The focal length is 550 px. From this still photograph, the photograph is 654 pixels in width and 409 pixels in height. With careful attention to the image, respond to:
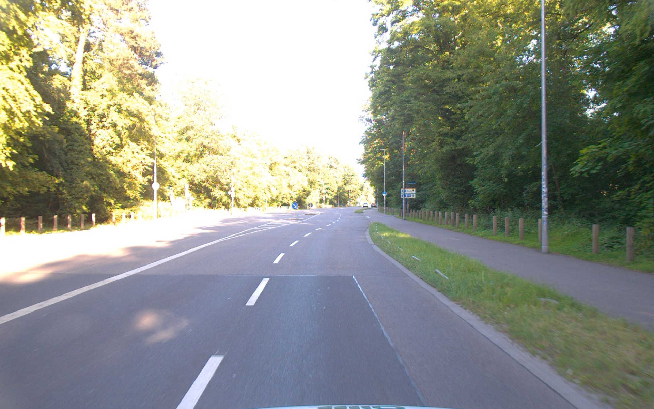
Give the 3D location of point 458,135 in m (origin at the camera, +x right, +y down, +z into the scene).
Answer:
(8.23, -4.10, 35.88)

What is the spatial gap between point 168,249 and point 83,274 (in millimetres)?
6638

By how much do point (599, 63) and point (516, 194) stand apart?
1181 cm

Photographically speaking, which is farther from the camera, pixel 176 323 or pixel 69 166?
pixel 69 166

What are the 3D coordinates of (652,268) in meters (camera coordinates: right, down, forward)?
(7.02, 1.40, 12.07)

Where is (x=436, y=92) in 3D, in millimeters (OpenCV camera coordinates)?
(6747, -6690, 35546)

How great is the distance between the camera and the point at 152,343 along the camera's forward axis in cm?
611

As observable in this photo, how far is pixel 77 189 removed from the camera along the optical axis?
35.9 meters

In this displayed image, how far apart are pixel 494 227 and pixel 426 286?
551 inches

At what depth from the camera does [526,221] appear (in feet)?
72.4

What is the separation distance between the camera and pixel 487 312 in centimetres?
785

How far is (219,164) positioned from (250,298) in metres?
59.5

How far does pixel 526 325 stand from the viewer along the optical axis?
262 inches

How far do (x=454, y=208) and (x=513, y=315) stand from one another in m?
29.3

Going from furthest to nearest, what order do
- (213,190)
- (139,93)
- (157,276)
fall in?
(213,190)
(139,93)
(157,276)

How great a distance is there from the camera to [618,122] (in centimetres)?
1596

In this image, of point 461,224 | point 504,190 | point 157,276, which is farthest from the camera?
point 461,224

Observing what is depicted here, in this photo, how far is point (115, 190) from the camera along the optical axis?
42.0 metres

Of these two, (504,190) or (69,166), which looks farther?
(69,166)

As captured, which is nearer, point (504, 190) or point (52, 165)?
point (504, 190)

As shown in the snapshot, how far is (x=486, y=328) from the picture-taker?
707cm

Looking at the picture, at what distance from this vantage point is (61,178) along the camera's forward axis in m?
36.1

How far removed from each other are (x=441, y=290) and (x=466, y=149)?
24.8 metres
